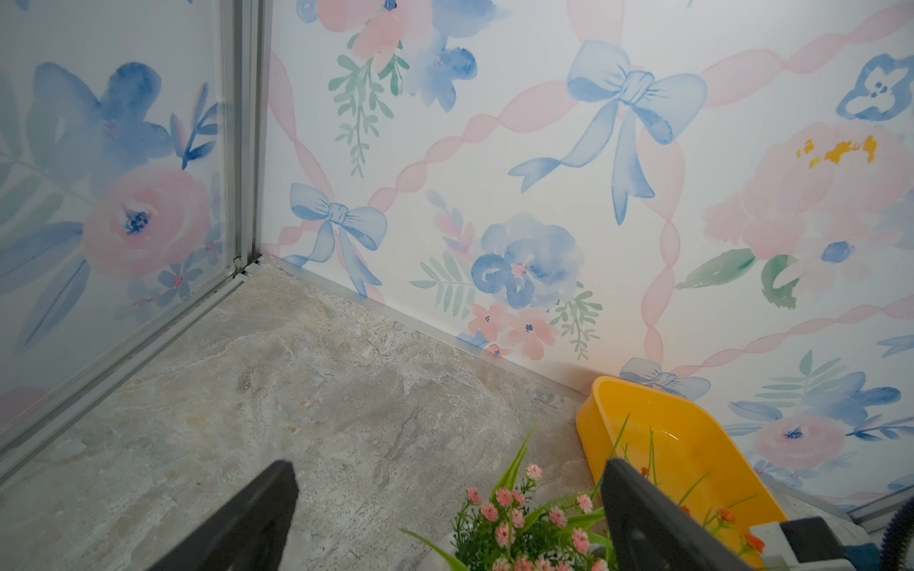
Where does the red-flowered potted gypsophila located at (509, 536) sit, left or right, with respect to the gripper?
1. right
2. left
1.

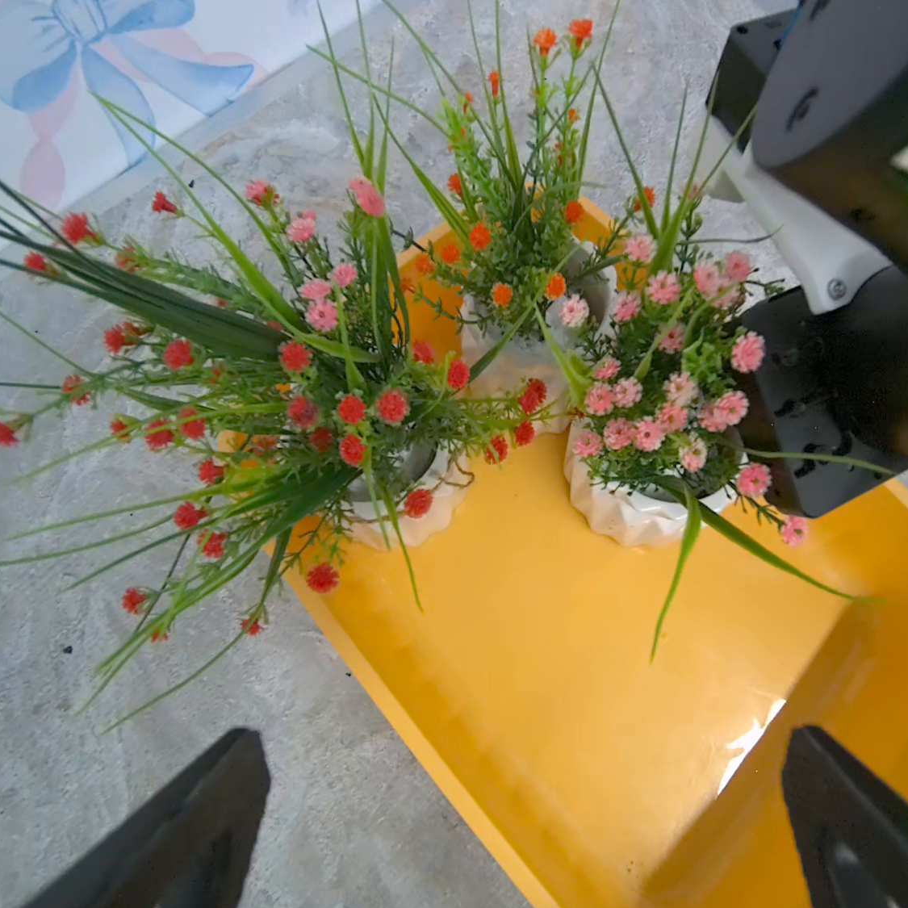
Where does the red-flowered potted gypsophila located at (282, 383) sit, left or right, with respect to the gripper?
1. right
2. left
2.

